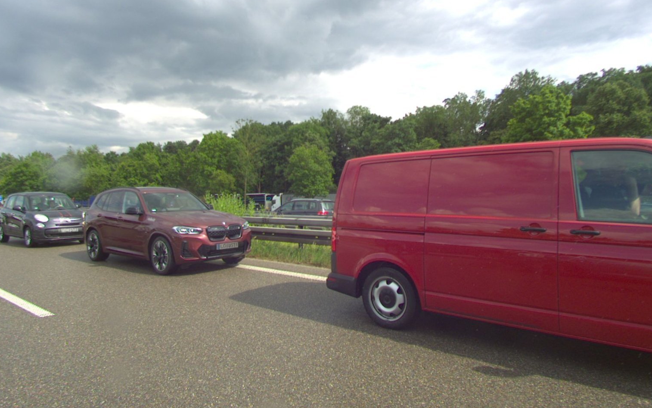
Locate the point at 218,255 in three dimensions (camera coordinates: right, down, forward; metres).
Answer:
(-2.00, 0.92, 7.87)

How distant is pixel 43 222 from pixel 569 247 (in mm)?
13377

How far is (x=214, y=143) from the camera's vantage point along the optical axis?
59.4m

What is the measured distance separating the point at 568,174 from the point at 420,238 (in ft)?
4.61

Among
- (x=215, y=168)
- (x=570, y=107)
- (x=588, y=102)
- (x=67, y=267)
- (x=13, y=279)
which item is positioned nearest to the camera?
(x=13, y=279)

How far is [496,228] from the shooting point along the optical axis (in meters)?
3.97

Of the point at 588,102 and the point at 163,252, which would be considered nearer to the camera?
the point at 163,252

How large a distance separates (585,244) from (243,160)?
56.1 m

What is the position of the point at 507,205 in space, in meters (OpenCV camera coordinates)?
(1.61, 0.01, 3.96)

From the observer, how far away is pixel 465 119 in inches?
2824

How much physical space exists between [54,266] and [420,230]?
819 centimetres

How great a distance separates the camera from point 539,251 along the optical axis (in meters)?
3.75

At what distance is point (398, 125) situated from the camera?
233ft

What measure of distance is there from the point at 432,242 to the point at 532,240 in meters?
0.88

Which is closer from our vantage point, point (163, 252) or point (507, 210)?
point (507, 210)

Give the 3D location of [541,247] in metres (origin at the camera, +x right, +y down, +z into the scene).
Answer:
(1.80, 0.35, 3.73)

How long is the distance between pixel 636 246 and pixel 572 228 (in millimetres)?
423

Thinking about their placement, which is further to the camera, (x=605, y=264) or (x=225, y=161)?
(x=225, y=161)

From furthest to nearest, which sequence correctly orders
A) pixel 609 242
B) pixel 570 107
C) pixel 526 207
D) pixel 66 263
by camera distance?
pixel 570 107, pixel 66 263, pixel 526 207, pixel 609 242

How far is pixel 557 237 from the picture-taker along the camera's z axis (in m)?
3.69

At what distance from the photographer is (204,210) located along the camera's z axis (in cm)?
958

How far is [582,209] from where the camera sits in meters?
3.61

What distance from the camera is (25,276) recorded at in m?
7.88
